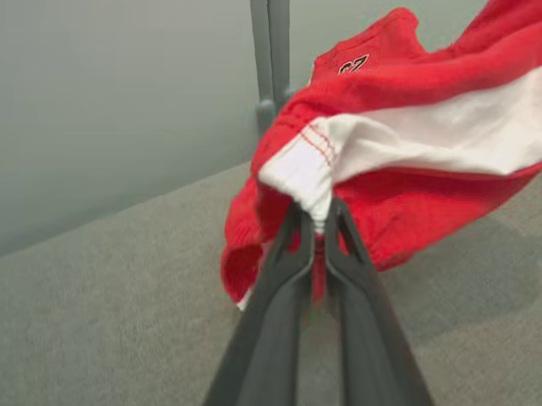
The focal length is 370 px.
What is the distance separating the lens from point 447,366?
0.795ft

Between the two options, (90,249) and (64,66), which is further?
(64,66)

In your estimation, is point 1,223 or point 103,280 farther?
point 1,223

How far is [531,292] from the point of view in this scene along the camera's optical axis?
0.272 m

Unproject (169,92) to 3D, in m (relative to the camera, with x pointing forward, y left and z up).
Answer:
(0.536, 0.144, 0.160)

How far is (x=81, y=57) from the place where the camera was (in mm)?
446

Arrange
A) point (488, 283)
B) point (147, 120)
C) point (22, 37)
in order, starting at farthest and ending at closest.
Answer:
1. point (147, 120)
2. point (22, 37)
3. point (488, 283)

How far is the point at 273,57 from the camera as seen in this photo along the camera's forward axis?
580 millimetres

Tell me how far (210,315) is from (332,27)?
1.708 ft

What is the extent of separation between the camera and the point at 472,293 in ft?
0.897

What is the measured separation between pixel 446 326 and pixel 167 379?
19.7cm

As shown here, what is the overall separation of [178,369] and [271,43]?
47.7cm

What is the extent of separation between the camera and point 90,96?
48.5 cm

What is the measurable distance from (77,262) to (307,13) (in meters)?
0.471

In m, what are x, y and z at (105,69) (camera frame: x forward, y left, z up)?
(0.470, 0.206, 0.168)

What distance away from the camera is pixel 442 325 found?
259mm

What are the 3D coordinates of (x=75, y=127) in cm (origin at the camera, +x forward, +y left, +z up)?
(50.3, 25.6, 10.0)

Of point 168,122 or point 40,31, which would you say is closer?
point 40,31

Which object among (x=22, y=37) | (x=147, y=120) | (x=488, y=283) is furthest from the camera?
(x=147, y=120)

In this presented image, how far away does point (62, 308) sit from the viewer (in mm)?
283

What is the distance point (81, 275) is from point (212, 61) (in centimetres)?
35.8

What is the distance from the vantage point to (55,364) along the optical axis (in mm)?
258

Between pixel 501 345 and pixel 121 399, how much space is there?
0.259 meters
